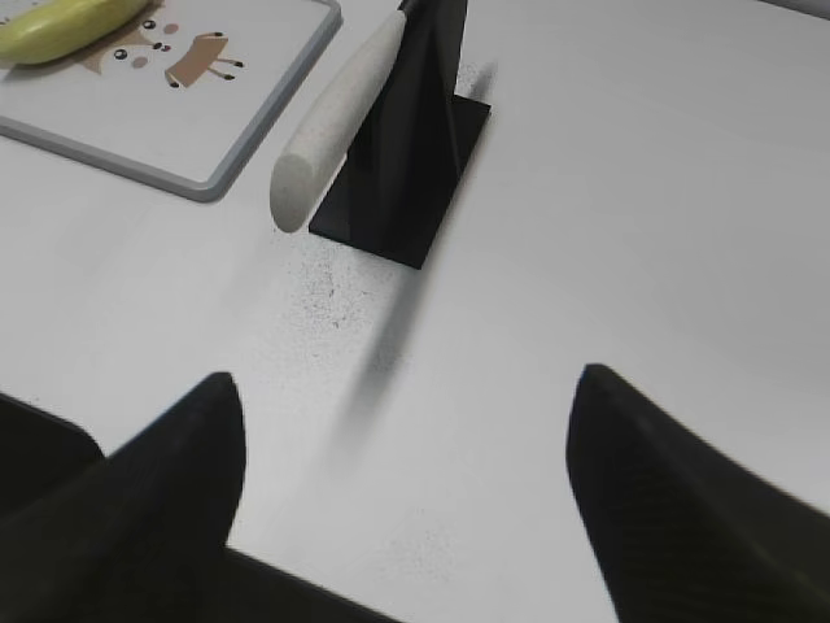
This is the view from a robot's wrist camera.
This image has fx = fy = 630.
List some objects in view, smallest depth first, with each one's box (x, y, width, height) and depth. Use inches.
- black metal bookend: [567, 365, 263, 258], 3.2 in
- white cylindrical object: [270, 10, 136, 222], 9.8 in
- black metal bookend: [310, 0, 180, 269], 15.1 in
- yellow banana: [0, 0, 149, 65], 17.6 in
- gray tray: [0, 0, 342, 201], 17.8 in

